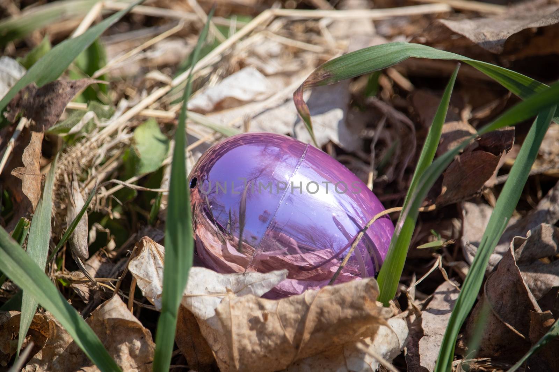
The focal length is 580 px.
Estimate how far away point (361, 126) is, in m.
0.207
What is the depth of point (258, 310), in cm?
13.4
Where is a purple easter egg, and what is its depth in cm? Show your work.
Location: (284, 213)
Edge pixels: (189, 179), (387, 248)
Size in pixels = sqrt((387 - 189)**2 + (248 - 179)**2) = 210 px
Actual size ~ 5.2 cm
Distance from the camera = focal length * actual size / size in pixels = 580 * 5.2 / 210 = 14.4 cm
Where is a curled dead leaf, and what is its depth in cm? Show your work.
Location: (45, 101)
Edge pixels: (6, 118), (103, 81)
Size in pixels = sqrt((103 - 6)**2 + (118 - 81)**2) = 104 px
Actual size ~ 3.2 cm
Distance from the camera = focal length * actual size / size in pixels = 580 * 3.2 / 104 = 17.8 cm
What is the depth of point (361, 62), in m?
0.155
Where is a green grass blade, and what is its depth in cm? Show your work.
Location: (408, 224)
Edge pixels: (382, 301), (459, 65)
Size in pixels = sqrt((459 - 382)**2 + (301 - 65)**2) = 248 px
Actual size ~ 5.9 cm
Distance from the camera = focal length * actual size / size in pixels = 580 * 5.9 / 248 = 13.8 cm
